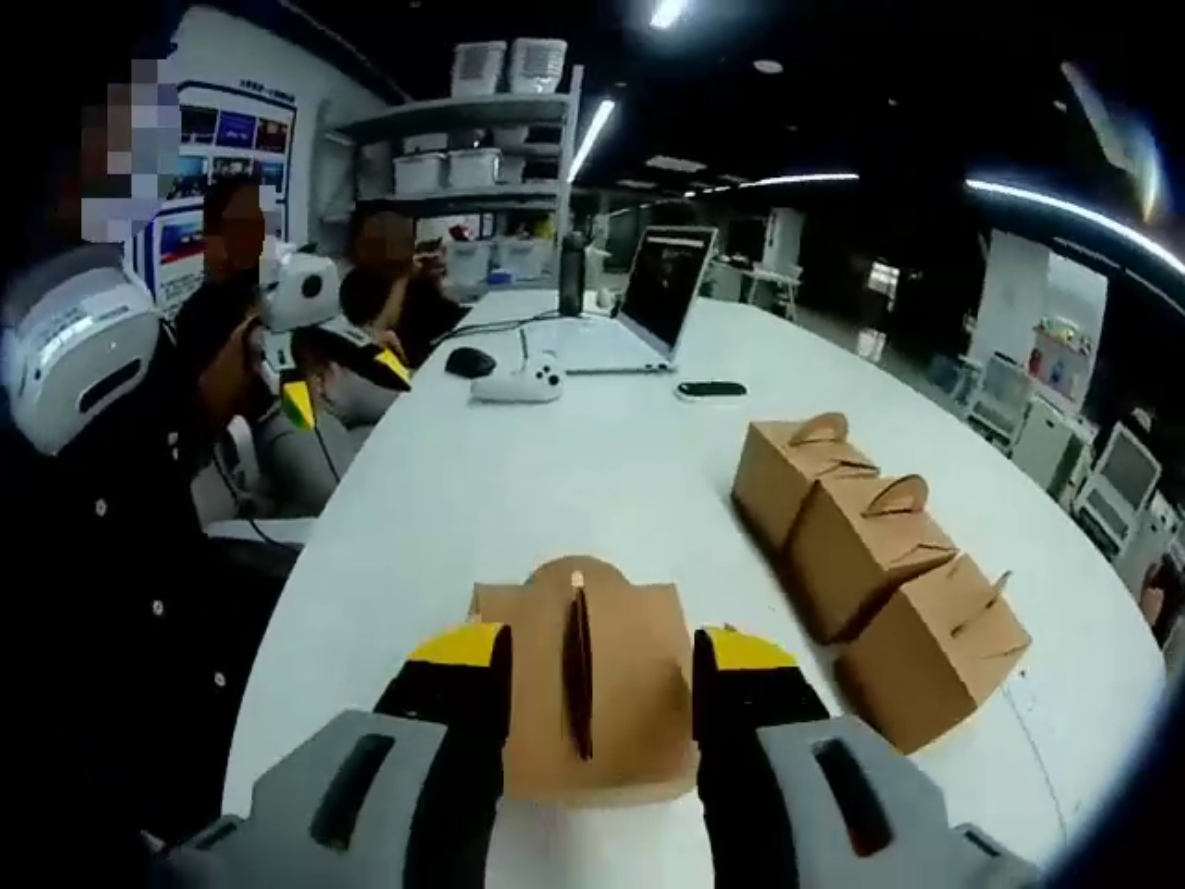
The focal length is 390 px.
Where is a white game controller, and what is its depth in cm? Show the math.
Location: (537, 384)
Endpoints: (486, 401), (561, 370)
Span in the image = √((561 - 486)² + (401 - 370)²) = 81 px
Real span ≈ 11.3 cm
Distance = focal length × real span / span in the image = 390 × 11.3 / 81 = 54.4 cm
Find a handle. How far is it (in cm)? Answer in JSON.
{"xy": [908, 491], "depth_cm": 21.1}
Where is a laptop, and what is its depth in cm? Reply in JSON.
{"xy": [636, 341], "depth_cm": 78.8}
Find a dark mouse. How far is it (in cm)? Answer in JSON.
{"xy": [471, 362], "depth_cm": 60.6}
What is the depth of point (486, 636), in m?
0.094
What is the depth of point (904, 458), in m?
0.469
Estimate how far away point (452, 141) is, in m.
2.554
